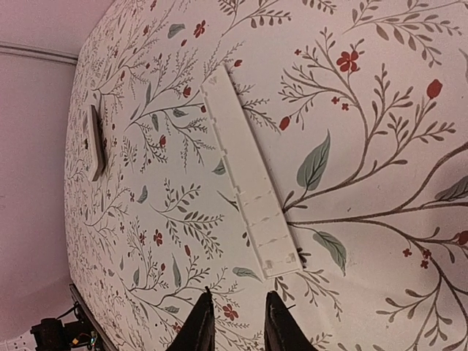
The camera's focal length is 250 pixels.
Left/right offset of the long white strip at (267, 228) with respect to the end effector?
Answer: 1.8 centimeters to the right
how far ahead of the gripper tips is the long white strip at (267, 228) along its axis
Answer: 5.6 centimeters
